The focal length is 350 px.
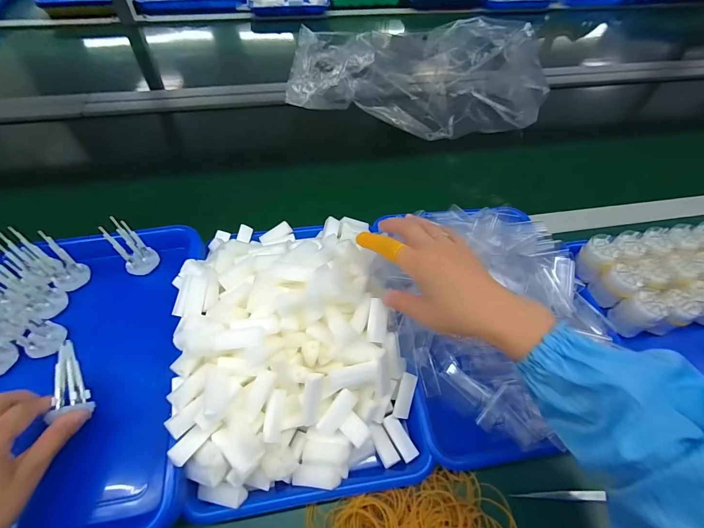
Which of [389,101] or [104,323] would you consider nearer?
[104,323]

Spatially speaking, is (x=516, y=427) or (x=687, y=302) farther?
(x=687, y=302)

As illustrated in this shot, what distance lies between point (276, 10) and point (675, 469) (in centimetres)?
136.5

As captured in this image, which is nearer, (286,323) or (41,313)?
(286,323)

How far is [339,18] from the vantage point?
1185 millimetres

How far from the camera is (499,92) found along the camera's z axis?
32.63 inches

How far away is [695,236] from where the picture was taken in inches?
19.20

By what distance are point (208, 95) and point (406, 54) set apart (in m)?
0.460

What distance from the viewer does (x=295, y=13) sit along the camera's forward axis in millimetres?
1133

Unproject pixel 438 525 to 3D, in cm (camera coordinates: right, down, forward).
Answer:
(8.0, 24.2, 32.0)

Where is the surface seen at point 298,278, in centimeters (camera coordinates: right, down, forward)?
(-5.9, 1.6, 37.7)

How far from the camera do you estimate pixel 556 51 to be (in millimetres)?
1614

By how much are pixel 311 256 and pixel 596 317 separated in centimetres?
33.6

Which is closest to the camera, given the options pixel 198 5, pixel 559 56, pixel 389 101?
pixel 389 101

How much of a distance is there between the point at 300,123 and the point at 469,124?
38.7 cm

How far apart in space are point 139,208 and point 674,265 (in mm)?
909

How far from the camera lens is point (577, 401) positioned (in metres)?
0.242

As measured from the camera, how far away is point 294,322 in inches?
13.59

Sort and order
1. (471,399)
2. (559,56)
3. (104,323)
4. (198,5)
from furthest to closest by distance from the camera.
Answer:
1. (559,56)
2. (198,5)
3. (104,323)
4. (471,399)

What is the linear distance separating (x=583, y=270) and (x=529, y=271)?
142 millimetres

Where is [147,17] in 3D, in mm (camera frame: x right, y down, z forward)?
(-625, -753, 1044)

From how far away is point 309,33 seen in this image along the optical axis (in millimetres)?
961

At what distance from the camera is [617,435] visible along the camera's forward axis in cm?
21.7
